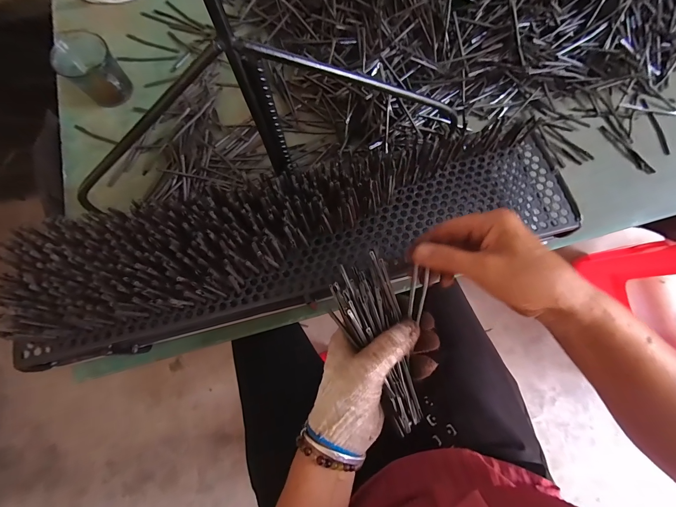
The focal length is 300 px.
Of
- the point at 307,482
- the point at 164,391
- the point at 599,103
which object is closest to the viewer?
the point at 307,482

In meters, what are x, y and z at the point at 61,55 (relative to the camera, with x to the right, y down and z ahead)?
(-0.388, -0.278, 0.416)

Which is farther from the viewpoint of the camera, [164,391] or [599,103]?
[164,391]

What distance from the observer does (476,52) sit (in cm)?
46.2

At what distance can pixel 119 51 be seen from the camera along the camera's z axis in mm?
497

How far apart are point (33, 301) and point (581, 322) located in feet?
1.533

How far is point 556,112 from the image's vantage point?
0.445 metres

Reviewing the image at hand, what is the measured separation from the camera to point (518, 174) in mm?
338

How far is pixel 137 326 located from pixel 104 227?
0.342ft

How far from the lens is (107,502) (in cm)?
84.1

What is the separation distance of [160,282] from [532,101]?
0.555 meters

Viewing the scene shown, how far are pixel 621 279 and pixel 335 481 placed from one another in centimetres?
100.8

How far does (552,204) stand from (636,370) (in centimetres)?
17.6

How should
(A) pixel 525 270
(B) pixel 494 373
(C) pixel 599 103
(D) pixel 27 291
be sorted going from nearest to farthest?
1. (A) pixel 525 270
2. (D) pixel 27 291
3. (B) pixel 494 373
4. (C) pixel 599 103

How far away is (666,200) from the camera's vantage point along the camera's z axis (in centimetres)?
43.1

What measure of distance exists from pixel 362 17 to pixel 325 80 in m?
0.118

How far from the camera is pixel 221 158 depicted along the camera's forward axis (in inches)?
16.95

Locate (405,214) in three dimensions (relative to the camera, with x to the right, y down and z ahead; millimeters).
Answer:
(75, -43, 329)

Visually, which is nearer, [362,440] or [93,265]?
[362,440]

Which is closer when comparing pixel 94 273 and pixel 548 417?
pixel 94 273

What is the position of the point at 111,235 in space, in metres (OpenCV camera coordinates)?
(-0.222, -0.018, 0.291)

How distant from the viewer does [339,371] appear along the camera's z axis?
250 millimetres

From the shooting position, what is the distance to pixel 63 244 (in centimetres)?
29.1
